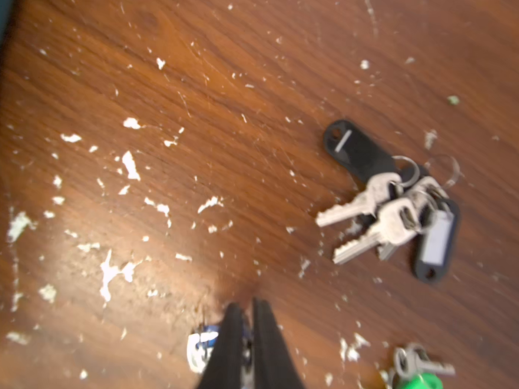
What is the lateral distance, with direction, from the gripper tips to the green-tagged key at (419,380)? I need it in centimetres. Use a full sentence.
The lateral move that lines the hand up with the green-tagged key at (419,380) is 11.1 centimetres to the right.
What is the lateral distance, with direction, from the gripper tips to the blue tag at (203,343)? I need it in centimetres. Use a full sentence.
The lateral move that lines the hand up with the blue tag at (203,343) is 1.7 centimetres to the left.
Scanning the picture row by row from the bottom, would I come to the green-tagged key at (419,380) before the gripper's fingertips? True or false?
True.
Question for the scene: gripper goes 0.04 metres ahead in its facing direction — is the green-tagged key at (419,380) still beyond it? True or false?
False
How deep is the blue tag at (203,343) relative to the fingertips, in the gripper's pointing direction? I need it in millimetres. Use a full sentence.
Counting only the direction the gripper points, the blue tag at (203,343) is ahead of the jaw tips by 25 millimetres.
